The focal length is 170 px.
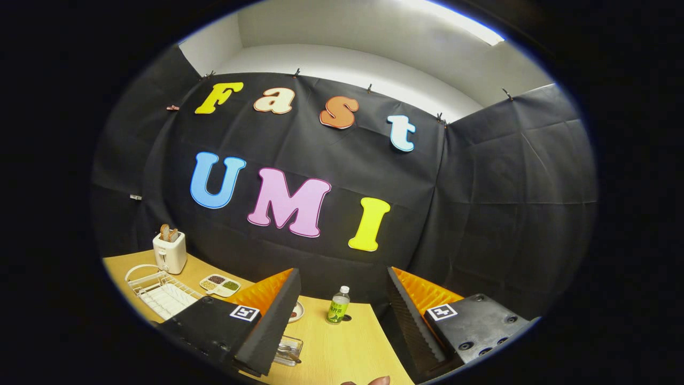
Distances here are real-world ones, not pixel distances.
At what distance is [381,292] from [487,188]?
2.681 feet

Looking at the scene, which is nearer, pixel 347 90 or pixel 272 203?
pixel 272 203

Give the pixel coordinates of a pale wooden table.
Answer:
(342,348)

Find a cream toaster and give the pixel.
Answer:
(170, 251)

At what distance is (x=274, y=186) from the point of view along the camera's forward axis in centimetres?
75.9

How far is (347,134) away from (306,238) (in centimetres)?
63.8

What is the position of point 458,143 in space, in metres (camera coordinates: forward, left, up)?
(0.833, -0.658, 0.383)

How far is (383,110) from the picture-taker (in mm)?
925

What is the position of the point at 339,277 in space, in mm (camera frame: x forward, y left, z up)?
(780, 38, -435)

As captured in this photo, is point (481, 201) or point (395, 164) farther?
point (395, 164)

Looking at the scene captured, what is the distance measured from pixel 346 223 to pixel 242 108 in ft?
3.126

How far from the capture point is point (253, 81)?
76.4 cm

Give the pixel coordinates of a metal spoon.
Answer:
(287, 350)

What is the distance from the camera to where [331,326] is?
455mm

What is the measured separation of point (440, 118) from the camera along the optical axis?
100.4cm

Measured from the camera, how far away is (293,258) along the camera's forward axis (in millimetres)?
745

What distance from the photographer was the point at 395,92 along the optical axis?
1.045 meters

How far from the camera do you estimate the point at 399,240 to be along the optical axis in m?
0.868

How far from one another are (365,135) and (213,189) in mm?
864

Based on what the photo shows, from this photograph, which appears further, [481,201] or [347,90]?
[347,90]
